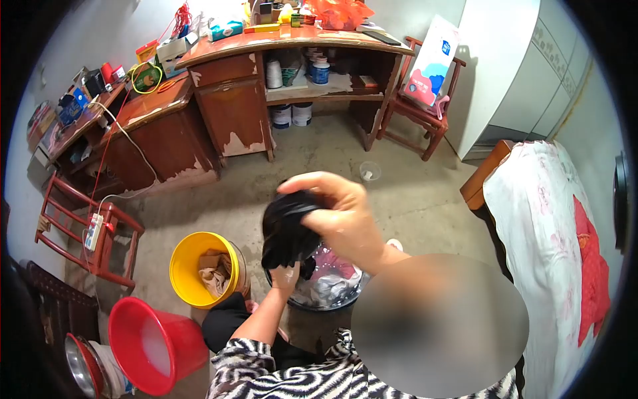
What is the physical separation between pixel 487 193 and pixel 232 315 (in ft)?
4.16

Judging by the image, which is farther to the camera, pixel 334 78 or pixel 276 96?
pixel 334 78

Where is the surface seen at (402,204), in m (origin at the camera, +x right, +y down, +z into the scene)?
(0.455, 0.015, 1.031)

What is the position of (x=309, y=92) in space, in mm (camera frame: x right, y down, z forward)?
(-34, -480, 814)

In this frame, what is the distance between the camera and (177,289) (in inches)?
20.94

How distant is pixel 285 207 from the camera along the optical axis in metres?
0.21

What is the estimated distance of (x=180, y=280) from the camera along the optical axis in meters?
0.58

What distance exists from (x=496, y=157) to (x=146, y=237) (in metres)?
1.97

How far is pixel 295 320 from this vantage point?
882mm

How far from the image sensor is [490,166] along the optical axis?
2.569 ft

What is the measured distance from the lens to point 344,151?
1212 mm

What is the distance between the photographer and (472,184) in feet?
3.15

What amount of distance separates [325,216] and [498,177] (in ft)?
3.46

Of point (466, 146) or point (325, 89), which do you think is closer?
point (325, 89)

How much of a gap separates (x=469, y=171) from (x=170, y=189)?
199.1cm

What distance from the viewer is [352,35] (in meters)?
0.61

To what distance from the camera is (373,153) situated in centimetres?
118.3

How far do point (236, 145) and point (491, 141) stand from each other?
1568 millimetres

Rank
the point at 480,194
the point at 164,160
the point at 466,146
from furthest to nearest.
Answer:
the point at 466,146 → the point at 480,194 → the point at 164,160

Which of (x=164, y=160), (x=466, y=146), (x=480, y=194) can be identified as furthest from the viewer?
(x=466, y=146)

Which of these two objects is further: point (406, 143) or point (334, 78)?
point (406, 143)

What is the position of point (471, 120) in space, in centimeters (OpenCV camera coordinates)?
(103.6, -54.1, 100.1)

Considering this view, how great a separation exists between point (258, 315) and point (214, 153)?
0.86 metres
